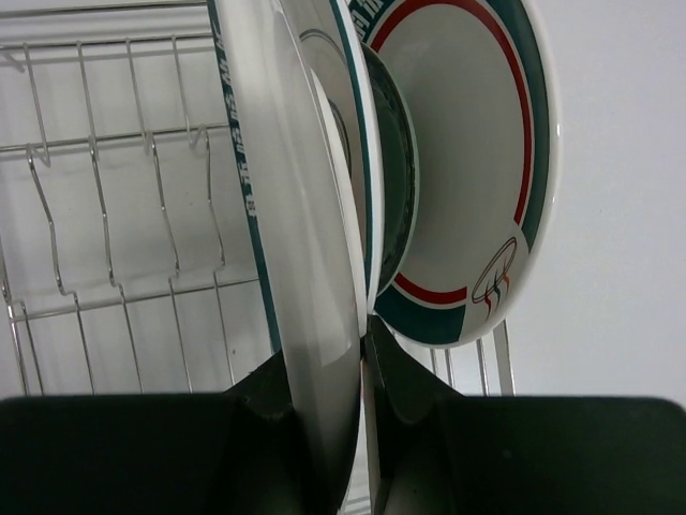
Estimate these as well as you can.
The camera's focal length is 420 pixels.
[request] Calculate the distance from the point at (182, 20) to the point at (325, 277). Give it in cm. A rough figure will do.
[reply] 31
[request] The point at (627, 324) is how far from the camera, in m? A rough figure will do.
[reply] 0.38
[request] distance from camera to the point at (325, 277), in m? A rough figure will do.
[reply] 0.09
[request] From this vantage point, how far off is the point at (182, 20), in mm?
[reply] 305
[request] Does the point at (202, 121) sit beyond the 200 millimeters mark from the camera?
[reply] Yes
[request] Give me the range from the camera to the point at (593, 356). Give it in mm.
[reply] 372
